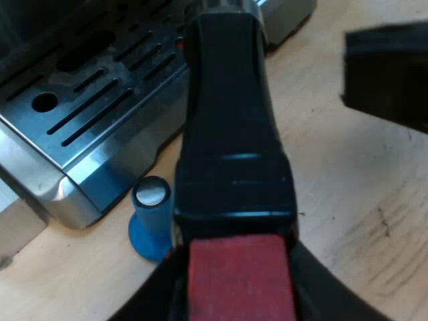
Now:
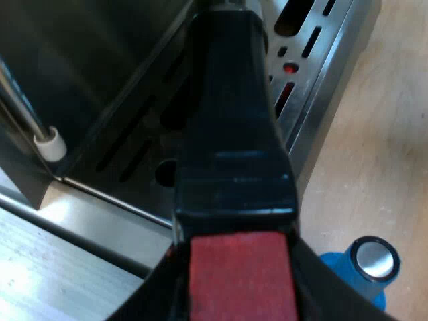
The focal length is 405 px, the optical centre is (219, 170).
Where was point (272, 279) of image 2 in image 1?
on the gripper
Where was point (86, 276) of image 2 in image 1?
out of view
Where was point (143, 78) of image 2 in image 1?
[60, 28]
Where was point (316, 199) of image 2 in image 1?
hidden
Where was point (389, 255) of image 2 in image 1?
[161, 191]
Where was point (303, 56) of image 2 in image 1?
hidden
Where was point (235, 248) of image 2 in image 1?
moved
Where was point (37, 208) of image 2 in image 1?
out of view
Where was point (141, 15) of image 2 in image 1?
out of view
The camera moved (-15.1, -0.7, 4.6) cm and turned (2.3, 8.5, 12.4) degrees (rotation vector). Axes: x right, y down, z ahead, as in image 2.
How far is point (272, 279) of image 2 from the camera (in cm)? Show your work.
Same point in image 1: it moves with the camera, so can't triangulate
Depth ~ 8.0 cm
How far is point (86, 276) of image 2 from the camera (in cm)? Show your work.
Same point in image 1: out of view, so can't triangulate
Depth ~ 20.8 cm
